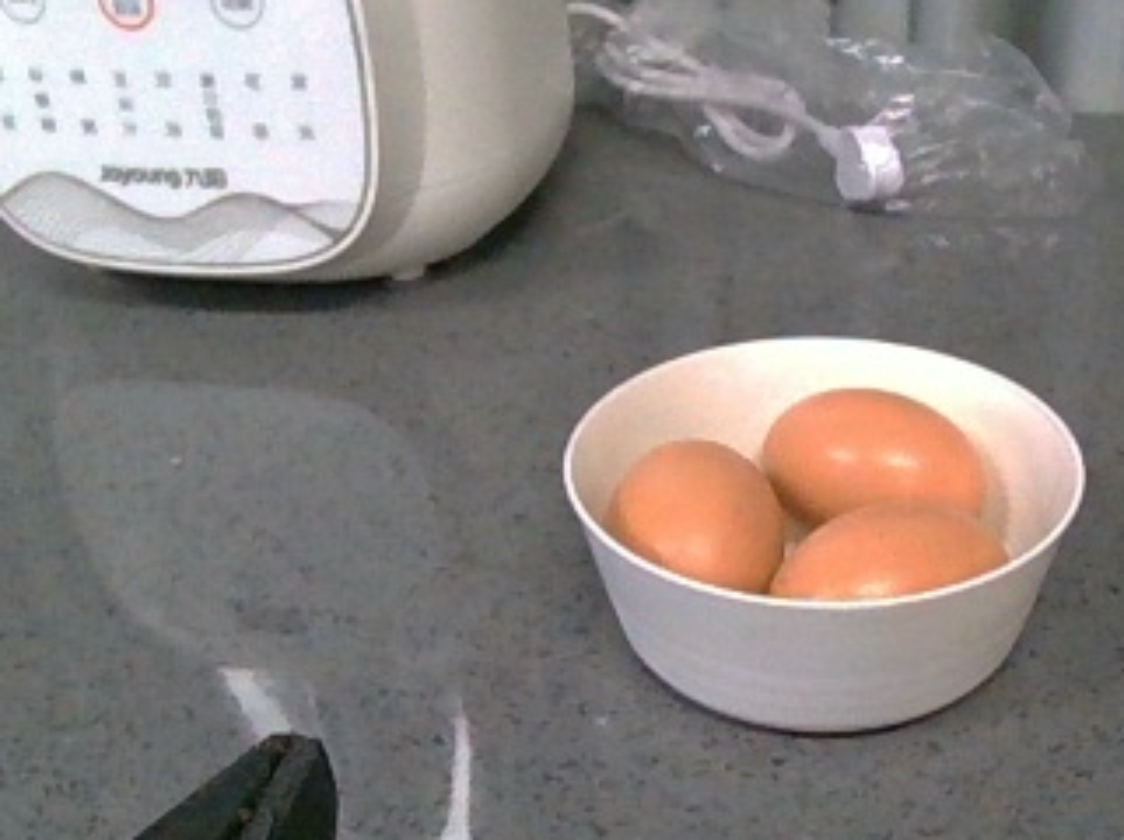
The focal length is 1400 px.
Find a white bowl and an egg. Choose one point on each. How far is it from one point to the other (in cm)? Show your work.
White bowl: at (775, 663), depth ≈ 28.7 cm
Egg: at (691, 512), depth ≈ 31.3 cm
Gap in the image plane ≈ 3.5 cm
Depth gap = 31.3 - 28.7 = 2.6 cm
Distance = sqrt(gap in the image plane^2 + depth gap^2) = sqrt(3.5^2 + 2.6^2) = 4.4 cm
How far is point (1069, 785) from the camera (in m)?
0.295
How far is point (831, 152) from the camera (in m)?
0.609
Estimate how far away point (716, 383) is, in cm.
36.3
